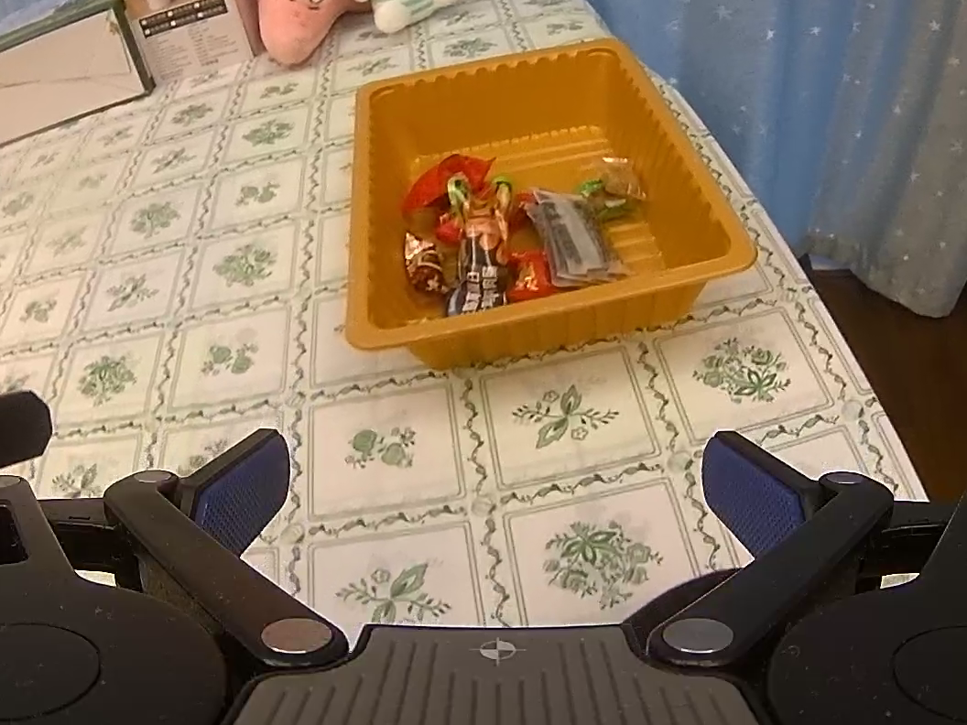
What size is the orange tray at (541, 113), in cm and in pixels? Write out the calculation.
Real span ≈ 21.3 cm
Edge pixels: (351, 236), (707, 168)
Span in pixels = √((707 - 351)² + (236 - 168)²) = 362 px
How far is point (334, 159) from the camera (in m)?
0.56
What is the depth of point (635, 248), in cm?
44.2
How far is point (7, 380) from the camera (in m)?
0.43
